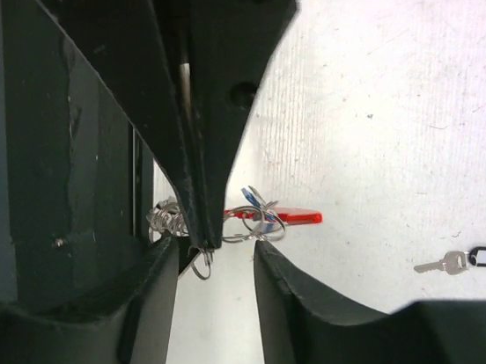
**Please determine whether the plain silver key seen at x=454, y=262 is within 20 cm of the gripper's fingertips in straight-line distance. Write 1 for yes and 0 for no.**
0

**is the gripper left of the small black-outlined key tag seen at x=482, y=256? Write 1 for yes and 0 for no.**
1

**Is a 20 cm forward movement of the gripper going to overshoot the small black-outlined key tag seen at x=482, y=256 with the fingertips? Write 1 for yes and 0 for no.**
1

